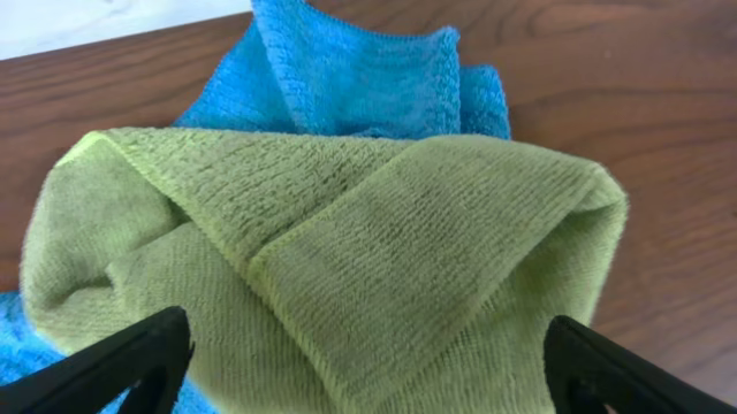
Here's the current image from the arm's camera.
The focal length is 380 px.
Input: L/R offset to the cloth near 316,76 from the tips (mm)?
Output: That's 25 millimetres to the left.
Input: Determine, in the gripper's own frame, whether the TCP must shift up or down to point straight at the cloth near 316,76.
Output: The gripper should go up.
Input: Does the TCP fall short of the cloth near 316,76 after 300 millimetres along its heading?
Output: No.
